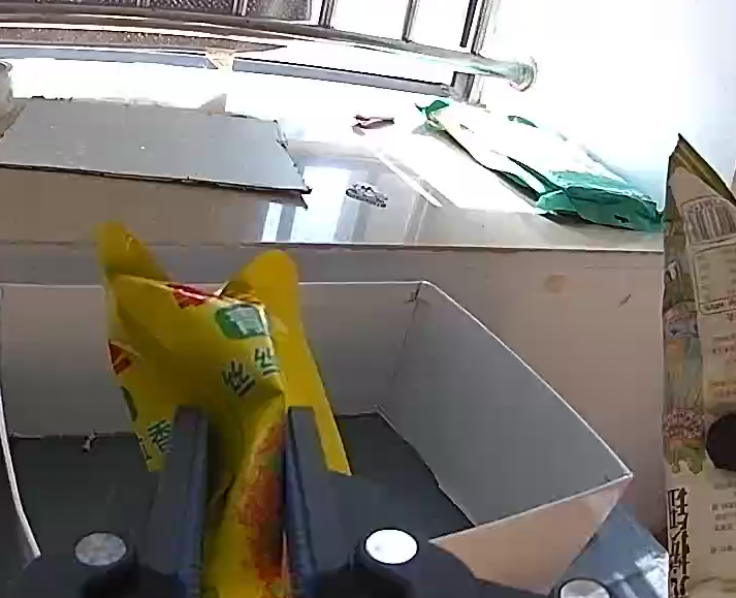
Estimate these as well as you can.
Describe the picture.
A gripper holds a crumpled yellow packet over an open white box, with a sunlit window ledge behind it holding a flat grey board and a green and white packet.
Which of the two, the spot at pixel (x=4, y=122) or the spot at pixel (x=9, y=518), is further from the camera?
The spot at pixel (x=4, y=122).
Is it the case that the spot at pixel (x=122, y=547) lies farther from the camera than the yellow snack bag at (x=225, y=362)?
No.
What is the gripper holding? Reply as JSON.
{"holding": "yellow snack bag"}
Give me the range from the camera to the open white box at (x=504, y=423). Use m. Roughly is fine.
0.39 meters.
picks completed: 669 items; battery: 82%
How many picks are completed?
669 items have been picked.
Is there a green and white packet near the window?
Yes, a green and white packet is lying on the ledge by the window.
